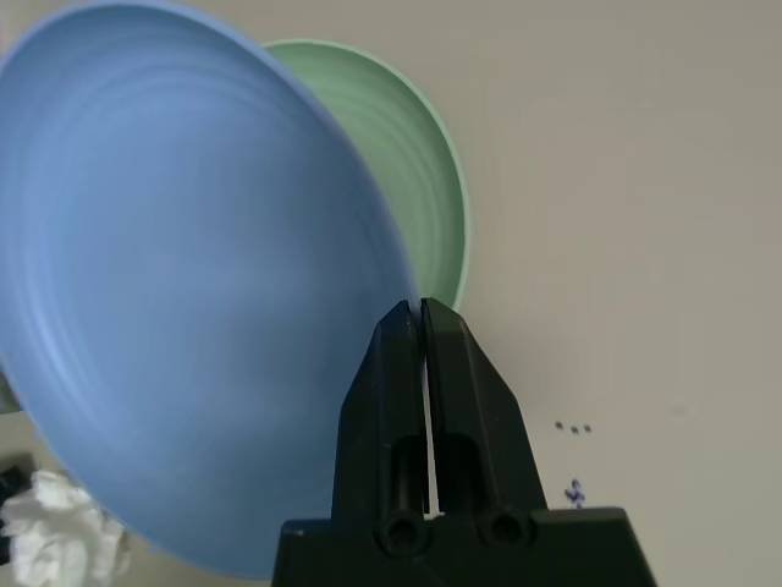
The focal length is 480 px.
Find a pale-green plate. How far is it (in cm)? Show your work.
Pixel: (397, 131)
Endpoints: (328, 43), (467, 265)
Size in pixels = √((467 − 328)² + (265 − 43)²) = 262 px
Physical size ≈ 12.0 cm
Depth = focal length × physical size / size in pixels = 480 × 12.0 / 262 = 22.0 cm
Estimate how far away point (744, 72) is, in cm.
18.8
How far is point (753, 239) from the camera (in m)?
0.181
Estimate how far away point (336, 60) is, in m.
0.223
